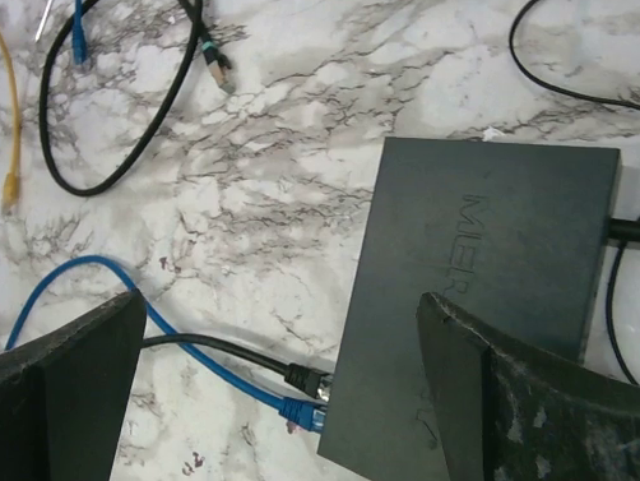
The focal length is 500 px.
Question: closer to camera: the surface at column 334, row 229 or the surface at column 112, row 362?
Answer: the surface at column 112, row 362

Question: What is the depth value of the surface at column 73, row 422, in cm? Spell it out.
Answer: ten centimetres

Question: depth of the surface at column 54, row 300
Use cm. Spell it out.
Answer: forty-three centimetres

Question: Which lies at a shorter distance from the camera: the surface at column 157, row 414 or the surface at column 532, row 222?
Answer: the surface at column 532, row 222

Question: What's the camera depth reading for the surface at column 384, row 347, in cm? Spell it out.
Answer: twenty-three centimetres

Question: distance from the surface at column 73, row 422 to the surface at column 157, row 414, in cm? Spell it out.
Answer: twenty-six centimetres

